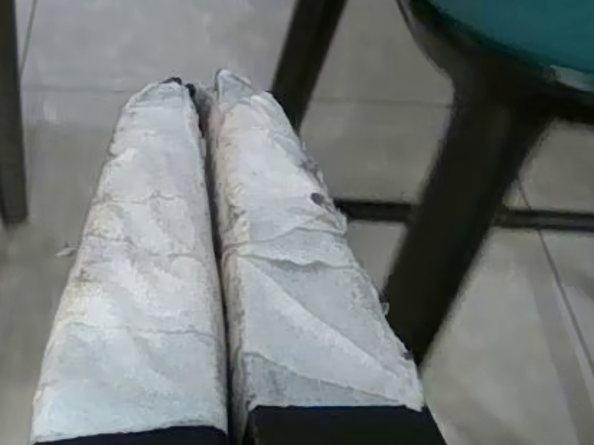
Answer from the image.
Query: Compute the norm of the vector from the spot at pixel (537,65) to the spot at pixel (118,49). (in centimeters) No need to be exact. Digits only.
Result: 94
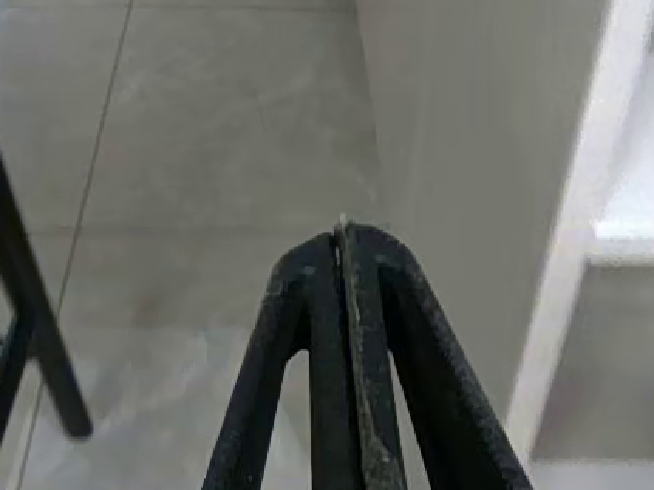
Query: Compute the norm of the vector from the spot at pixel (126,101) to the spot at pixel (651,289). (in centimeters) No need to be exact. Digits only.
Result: 77
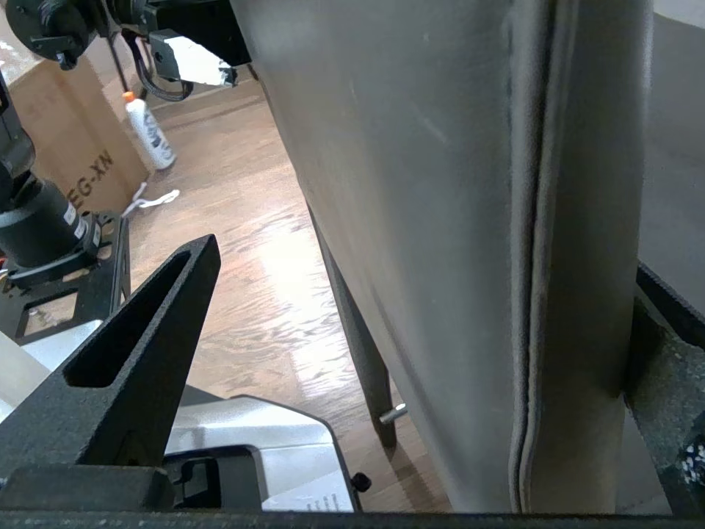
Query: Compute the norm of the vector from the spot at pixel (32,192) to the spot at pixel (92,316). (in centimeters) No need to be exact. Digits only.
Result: 15
